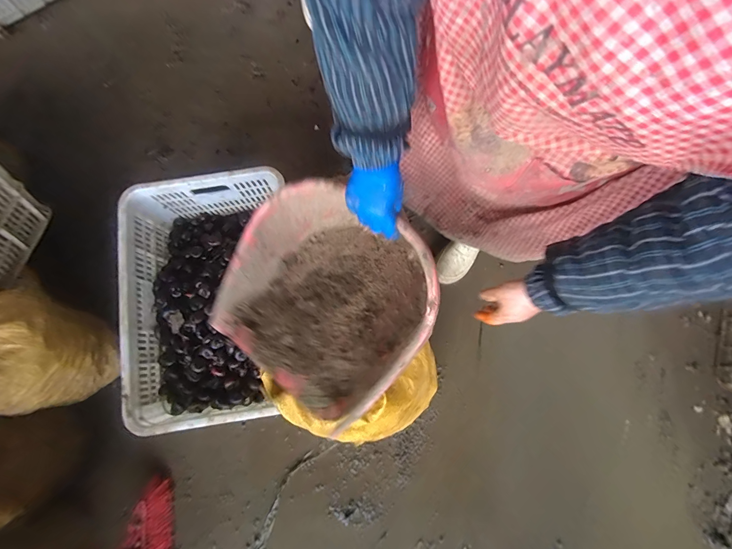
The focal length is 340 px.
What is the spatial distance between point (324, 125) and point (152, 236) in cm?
68.1

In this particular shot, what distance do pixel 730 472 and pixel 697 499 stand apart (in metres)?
0.150

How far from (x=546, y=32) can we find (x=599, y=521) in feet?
4.581

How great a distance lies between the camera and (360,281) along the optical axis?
677 mm

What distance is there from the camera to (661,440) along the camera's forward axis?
1.114 metres

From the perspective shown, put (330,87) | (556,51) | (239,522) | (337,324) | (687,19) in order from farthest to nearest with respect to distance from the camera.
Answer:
(239,522)
(337,324)
(330,87)
(556,51)
(687,19)

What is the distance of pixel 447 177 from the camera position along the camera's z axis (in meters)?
0.664

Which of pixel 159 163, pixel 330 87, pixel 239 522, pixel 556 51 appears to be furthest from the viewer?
pixel 159 163

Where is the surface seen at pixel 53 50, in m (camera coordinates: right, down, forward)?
(-1.193, -0.858, 1.318)

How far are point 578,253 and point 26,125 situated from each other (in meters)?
1.827

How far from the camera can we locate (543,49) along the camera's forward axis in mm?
194

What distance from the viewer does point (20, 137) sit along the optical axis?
1296 millimetres

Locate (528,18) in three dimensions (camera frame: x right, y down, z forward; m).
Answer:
(0.086, -0.136, 0.183)

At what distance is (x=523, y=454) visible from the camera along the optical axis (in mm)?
1078

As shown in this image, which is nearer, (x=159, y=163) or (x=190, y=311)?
(x=190, y=311)

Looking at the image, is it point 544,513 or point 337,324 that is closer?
point 337,324

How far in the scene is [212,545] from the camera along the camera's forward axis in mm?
1000

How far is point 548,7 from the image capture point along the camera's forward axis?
175mm

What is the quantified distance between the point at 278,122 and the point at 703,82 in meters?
1.301

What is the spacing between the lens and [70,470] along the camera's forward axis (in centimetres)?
94.0

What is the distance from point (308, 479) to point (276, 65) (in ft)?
4.715

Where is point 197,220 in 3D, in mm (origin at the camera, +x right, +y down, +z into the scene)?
(-520, -168, 1062)
